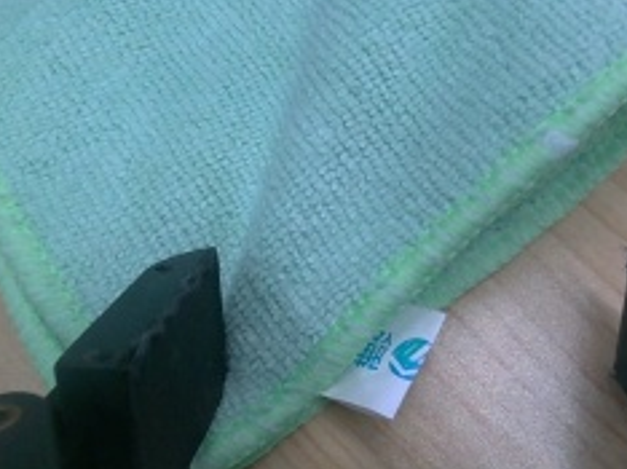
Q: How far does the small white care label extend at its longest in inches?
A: 0.8 inches
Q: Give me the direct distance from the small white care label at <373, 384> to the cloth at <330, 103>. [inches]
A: 1.9 inches
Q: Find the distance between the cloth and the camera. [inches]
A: 4.1 inches
